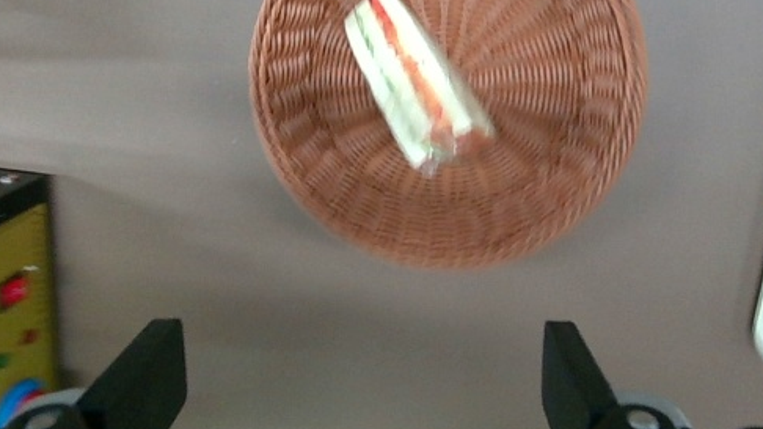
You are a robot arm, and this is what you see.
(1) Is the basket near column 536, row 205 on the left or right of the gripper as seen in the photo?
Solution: right
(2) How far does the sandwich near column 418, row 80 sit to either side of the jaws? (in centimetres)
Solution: 1.6 to the right
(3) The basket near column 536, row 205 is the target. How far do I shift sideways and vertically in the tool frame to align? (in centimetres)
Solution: 11.2 to the right / 5.8 down
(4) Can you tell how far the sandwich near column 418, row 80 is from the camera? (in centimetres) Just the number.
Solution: 40.2
